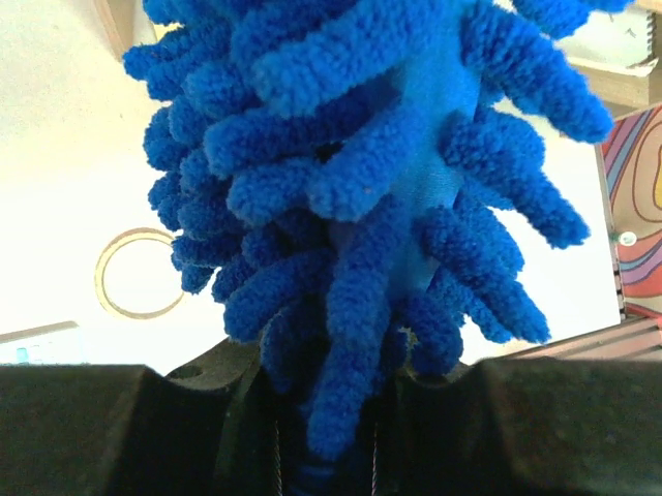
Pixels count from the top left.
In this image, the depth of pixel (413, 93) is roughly 2.7 inches.
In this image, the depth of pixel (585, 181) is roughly 23.3 inches.
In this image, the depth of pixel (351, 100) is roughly 2.7 inches.
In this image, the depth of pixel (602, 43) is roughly 16.4 inches.
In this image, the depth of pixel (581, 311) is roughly 22.8 inches.
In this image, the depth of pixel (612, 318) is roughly 23.5 inches.
